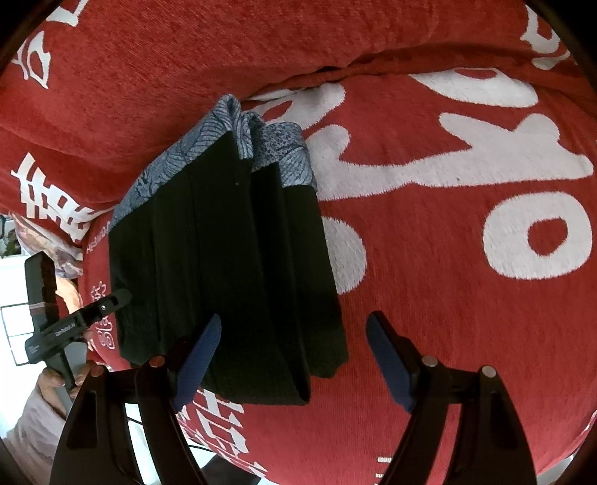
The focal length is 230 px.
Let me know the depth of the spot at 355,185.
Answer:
13.9 centimeters.
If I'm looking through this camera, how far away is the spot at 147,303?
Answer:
18.0 centimeters.
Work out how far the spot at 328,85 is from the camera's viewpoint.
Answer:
14.6 centimeters.
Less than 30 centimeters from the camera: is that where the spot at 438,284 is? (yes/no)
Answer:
Yes.
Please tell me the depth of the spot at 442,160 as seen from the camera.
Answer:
11.3 centimeters.
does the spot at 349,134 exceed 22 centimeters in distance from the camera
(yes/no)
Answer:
No.
